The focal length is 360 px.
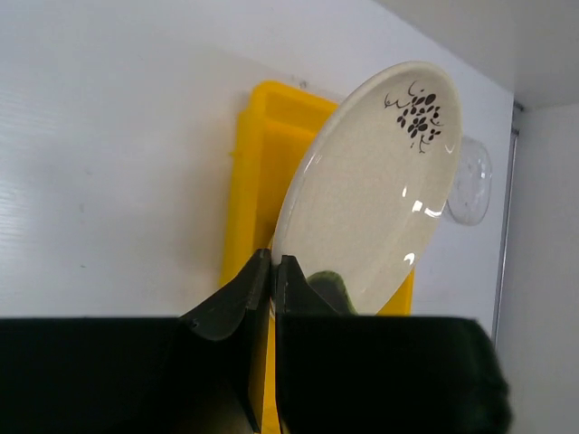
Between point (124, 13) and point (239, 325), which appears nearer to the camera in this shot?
point (239, 325)

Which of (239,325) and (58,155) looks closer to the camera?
(239,325)

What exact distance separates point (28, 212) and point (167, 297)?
13.0cm

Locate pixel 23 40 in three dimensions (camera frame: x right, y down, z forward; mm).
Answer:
(-191, -130, 253)

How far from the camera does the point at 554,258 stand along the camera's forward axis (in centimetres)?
71.0

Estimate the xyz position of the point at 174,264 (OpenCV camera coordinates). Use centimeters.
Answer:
(-10.6, 4.1, 32.7)

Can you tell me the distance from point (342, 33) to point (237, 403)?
45.6 centimetres

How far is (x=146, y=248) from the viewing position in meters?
0.312

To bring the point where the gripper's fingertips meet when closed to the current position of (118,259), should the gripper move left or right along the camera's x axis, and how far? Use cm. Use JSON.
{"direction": "left", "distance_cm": 13.8}

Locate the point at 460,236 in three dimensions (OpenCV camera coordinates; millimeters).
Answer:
(298, 28, 614)

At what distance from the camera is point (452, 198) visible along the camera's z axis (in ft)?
1.941

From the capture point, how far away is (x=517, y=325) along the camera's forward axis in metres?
0.750

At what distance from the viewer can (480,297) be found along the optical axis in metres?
0.667

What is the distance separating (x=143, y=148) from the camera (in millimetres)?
306

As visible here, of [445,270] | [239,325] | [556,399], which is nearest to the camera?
[239,325]

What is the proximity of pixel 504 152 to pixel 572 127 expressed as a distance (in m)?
0.156

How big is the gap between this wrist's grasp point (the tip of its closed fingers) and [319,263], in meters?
0.036

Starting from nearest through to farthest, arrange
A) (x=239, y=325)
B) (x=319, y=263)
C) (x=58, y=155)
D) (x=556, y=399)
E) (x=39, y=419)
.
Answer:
(x=39, y=419) → (x=239, y=325) → (x=319, y=263) → (x=58, y=155) → (x=556, y=399)

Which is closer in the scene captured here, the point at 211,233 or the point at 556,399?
the point at 211,233

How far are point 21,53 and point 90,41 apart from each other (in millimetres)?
49

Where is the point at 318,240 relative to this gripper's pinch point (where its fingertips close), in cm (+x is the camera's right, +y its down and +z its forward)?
(2.0, -0.7, 2.2)

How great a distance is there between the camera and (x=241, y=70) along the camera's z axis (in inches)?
14.00

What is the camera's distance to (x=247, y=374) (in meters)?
0.070

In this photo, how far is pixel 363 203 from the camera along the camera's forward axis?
0.186m

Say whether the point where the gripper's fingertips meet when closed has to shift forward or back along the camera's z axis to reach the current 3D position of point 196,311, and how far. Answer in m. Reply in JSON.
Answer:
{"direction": "back", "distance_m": 0.065}

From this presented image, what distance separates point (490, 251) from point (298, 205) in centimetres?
65.9

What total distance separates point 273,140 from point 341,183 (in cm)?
22.7
